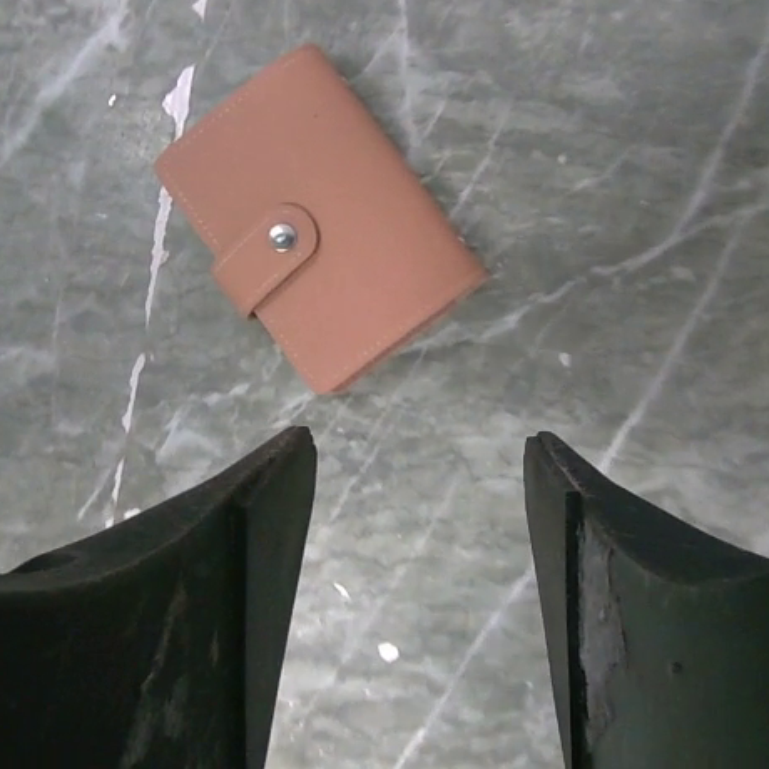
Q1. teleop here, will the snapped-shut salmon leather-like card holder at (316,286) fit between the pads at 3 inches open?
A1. No.

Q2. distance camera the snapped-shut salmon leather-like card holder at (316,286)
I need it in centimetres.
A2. 22.9 centimetres.

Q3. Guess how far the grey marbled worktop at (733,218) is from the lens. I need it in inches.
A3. 9.6 inches.

